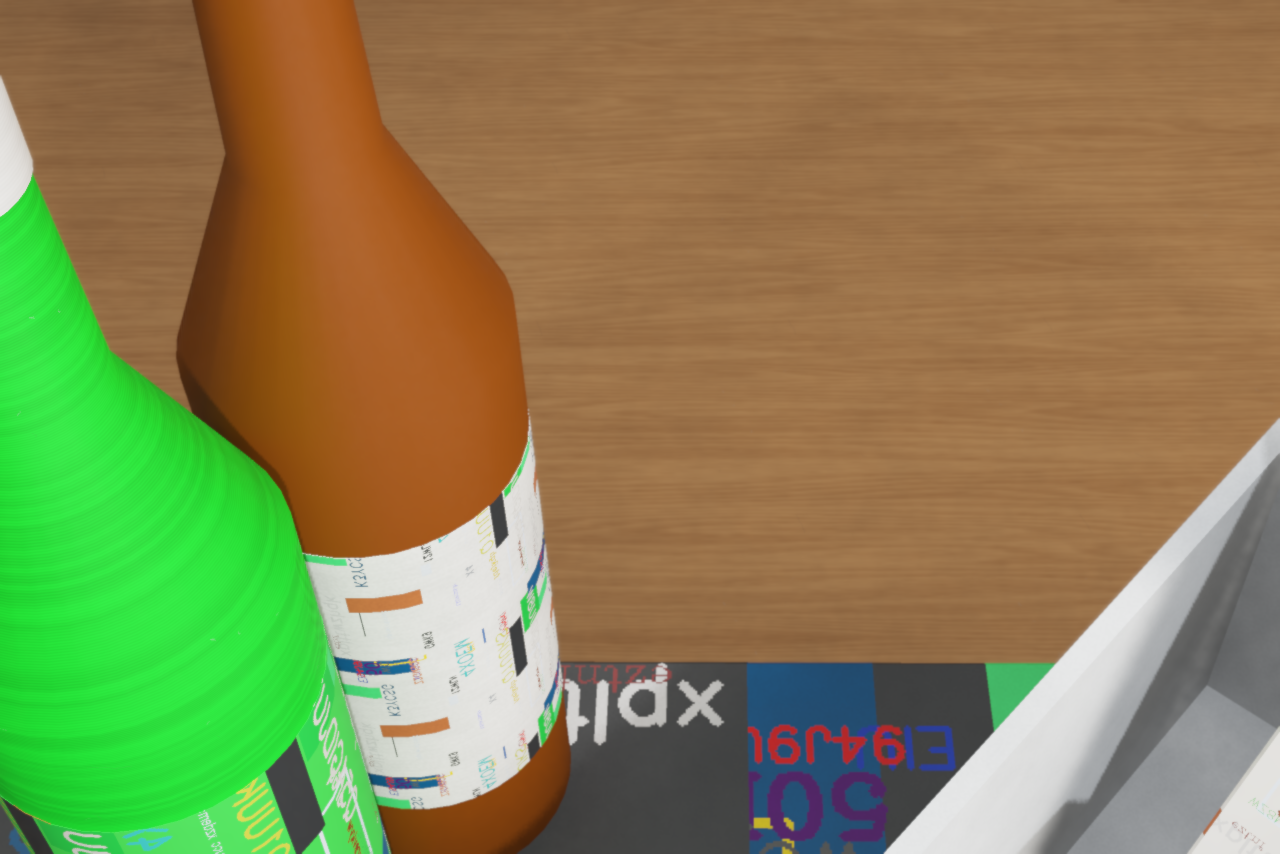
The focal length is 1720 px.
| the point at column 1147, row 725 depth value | 0.486 m |
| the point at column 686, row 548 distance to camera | 1.422 m |
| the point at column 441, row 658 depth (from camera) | 0.419 m |
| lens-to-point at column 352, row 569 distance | 0.389 m |
